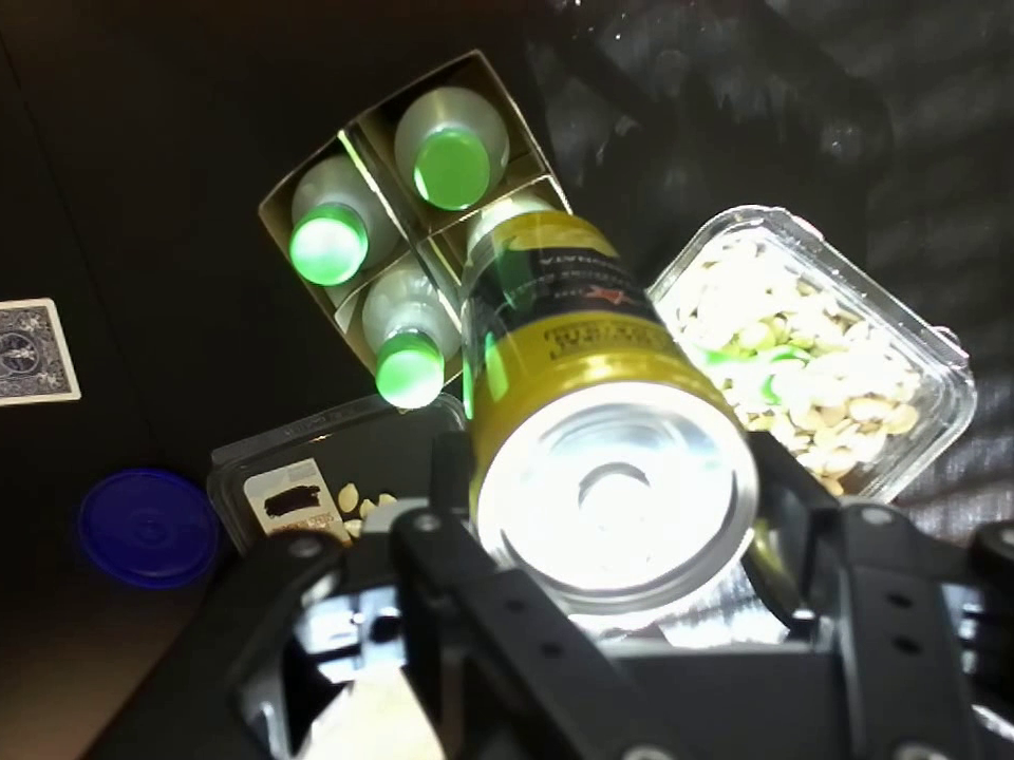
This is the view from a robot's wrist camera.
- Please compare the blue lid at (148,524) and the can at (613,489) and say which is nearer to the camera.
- The can.
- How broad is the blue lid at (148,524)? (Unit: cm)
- Approx. 9.1 centimeters.
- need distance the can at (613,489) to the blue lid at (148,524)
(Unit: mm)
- Approx. 432 millimeters.
